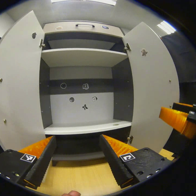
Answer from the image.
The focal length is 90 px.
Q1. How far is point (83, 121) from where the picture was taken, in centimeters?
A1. around 56.4 centimeters

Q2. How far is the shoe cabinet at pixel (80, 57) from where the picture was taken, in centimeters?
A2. around 36.6 centimeters

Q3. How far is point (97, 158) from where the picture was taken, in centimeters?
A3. around 33.7 centimeters

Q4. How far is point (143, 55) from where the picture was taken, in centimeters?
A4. around 28.5 centimeters

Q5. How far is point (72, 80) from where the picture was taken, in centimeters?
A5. around 52.1 centimeters

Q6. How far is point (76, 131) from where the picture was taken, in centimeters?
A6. around 31.9 centimeters

